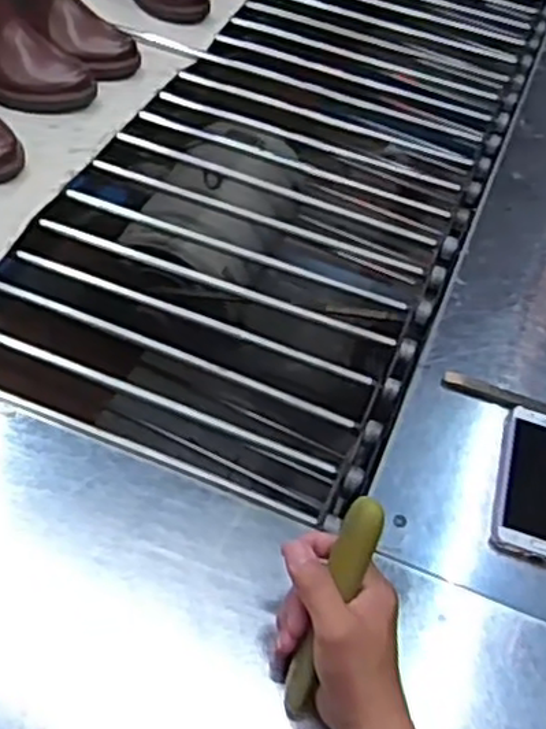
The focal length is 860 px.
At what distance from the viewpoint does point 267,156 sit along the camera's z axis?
1.17 metres

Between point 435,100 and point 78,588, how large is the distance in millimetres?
878

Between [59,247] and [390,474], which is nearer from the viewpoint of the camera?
[390,474]

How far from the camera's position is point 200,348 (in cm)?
90.8

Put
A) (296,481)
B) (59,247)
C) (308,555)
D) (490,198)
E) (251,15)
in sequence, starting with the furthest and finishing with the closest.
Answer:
(251,15) → (490,198) → (59,247) → (296,481) → (308,555)

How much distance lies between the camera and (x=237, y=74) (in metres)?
1.25

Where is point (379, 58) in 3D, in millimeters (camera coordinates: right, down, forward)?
(158, -456, 1310)

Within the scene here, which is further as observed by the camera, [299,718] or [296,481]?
[296,481]

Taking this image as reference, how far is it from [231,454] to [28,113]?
1.702ft

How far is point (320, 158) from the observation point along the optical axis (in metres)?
1.18

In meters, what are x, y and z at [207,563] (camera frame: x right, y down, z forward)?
(-0.052, 0.158, 0.677)

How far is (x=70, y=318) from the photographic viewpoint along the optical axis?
88.9cm

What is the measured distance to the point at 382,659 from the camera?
56.5 cm

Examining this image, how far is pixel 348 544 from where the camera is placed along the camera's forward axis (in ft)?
1.92

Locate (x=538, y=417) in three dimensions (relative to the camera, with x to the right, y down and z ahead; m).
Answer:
(0.246, 0.050, 0.818)

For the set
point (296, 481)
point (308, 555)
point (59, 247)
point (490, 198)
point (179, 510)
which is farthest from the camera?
point (490, 198)

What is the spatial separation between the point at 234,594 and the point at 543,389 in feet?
1.22

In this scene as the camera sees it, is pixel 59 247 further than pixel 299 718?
Yes

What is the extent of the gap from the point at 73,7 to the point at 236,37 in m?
0.26

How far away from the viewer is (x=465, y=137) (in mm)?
1167

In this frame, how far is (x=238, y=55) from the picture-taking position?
126.1cm

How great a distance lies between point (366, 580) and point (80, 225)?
569 millimetres

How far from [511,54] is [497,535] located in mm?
852
